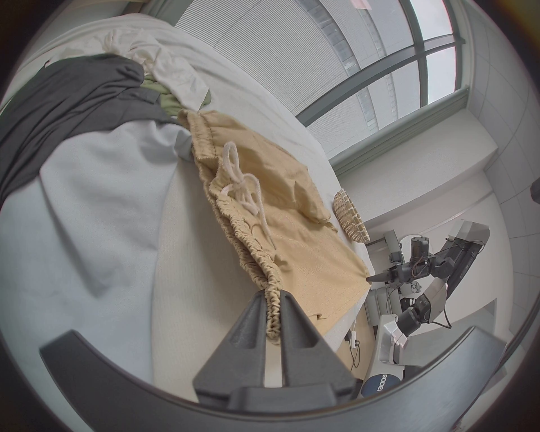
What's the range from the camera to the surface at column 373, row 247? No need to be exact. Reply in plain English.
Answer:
That's 209 cm.
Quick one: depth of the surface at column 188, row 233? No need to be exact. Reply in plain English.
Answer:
Close to 15 cm.
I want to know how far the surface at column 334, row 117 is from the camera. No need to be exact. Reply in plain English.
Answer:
I'd say 124 cm.
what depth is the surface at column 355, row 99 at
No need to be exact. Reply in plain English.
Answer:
Approximately 105 cm.
